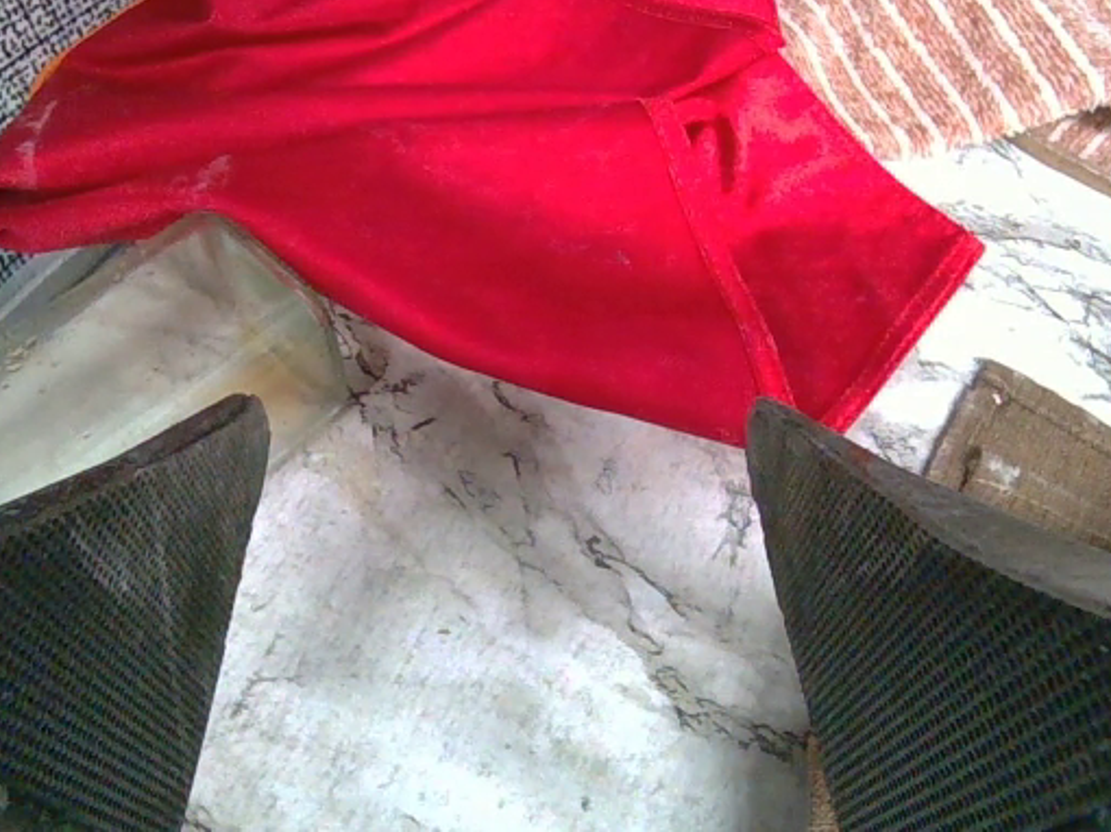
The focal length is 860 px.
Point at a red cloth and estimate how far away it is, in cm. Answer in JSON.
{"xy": [563, 168], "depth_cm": 23.4}
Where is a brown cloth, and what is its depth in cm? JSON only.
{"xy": [950, 25], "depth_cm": 30.5}
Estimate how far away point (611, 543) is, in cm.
22.5
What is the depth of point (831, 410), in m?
0.250
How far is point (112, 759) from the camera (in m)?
0.095
